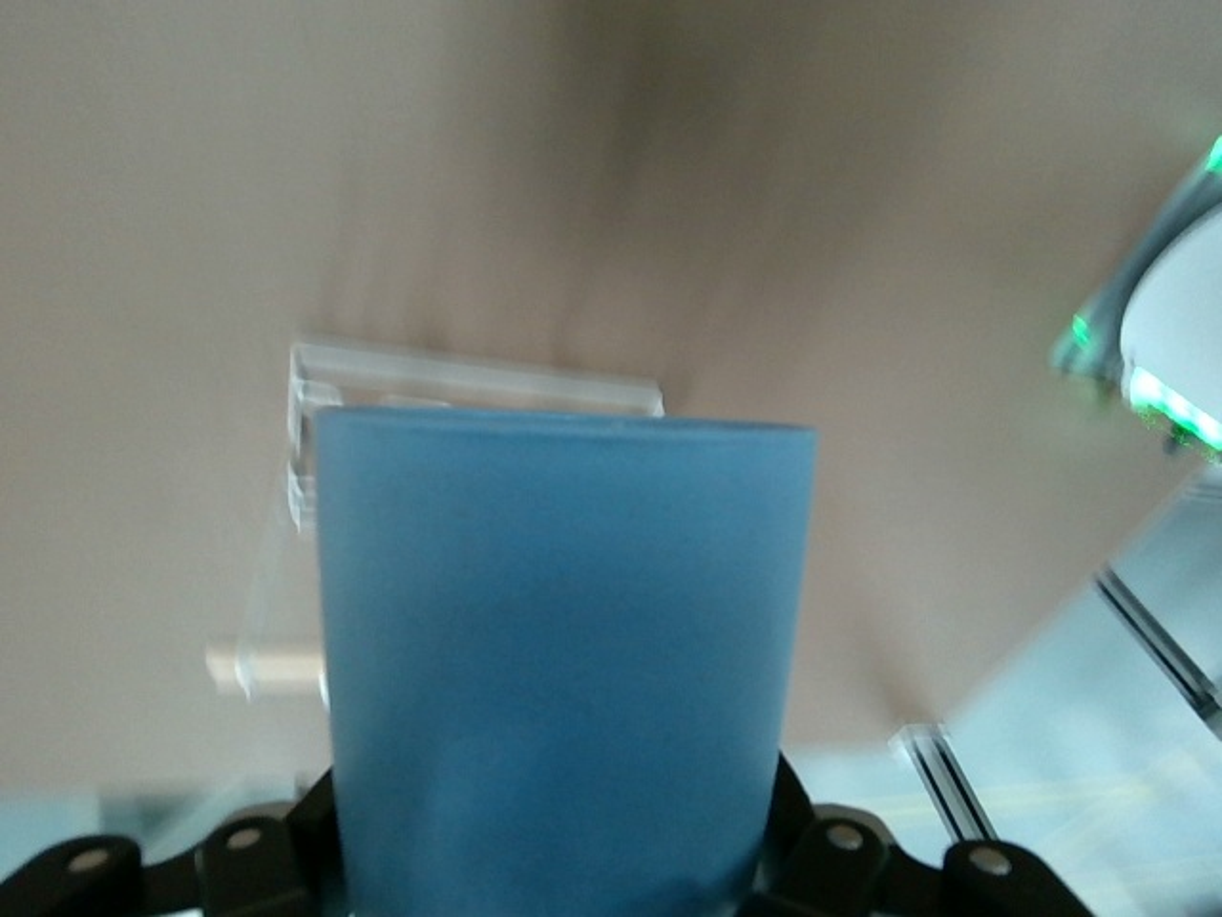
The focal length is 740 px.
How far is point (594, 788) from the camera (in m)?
0.10
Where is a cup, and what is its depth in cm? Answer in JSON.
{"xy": [562, 591], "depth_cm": 9.0}
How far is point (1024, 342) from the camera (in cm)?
51.0
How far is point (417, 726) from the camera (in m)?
0.09
